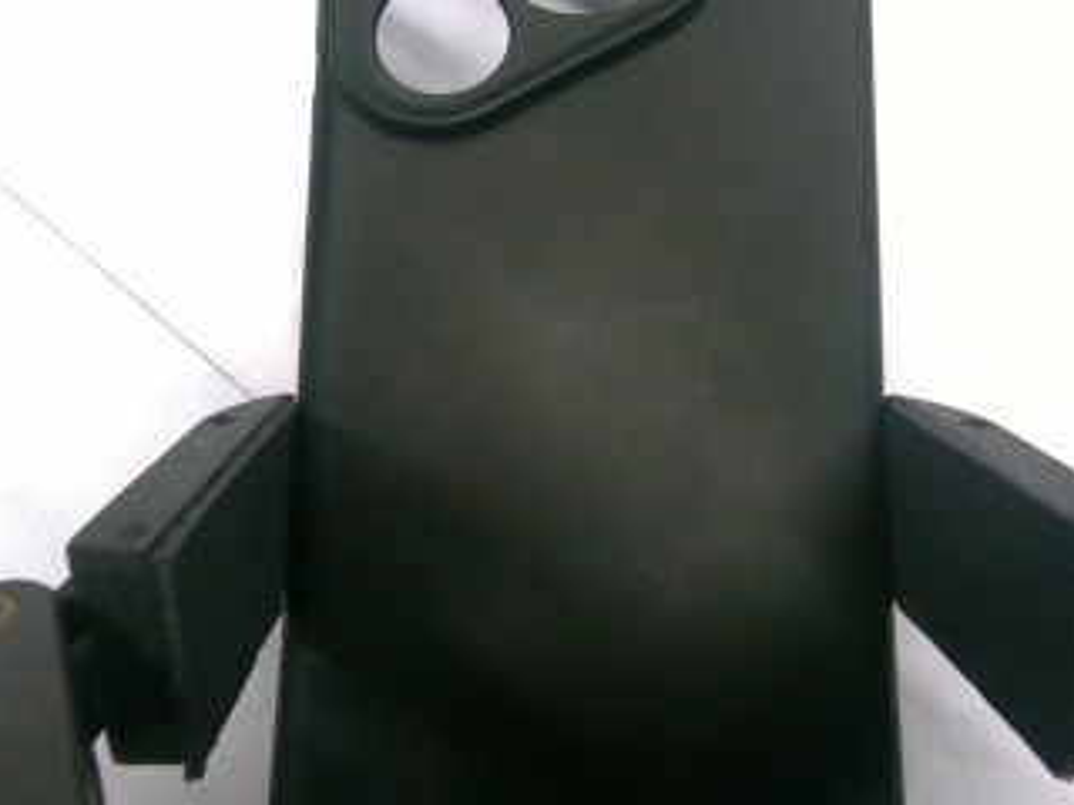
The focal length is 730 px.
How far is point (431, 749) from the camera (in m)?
0.082
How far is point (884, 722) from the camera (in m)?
0.081
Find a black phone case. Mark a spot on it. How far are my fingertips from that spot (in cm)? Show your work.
Where the fingertips would meet: at (573, 444), depth ≈ 11.2 cm
Black phone case: at (589, 628), depth ≈ 8.2 cm
Forward = object depth − fingertip depth = 8.2 − 11.2 = -3.0 cm
Right of the fingertips ≈ -0.1 cm
Down from the fingertips ≈ 1.9 cm
Total distance = √(forward² + right² + down²) = √((-3.0)² + (-0.1)² + 1.9²) = 3.6 cm
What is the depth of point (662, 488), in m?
0.083
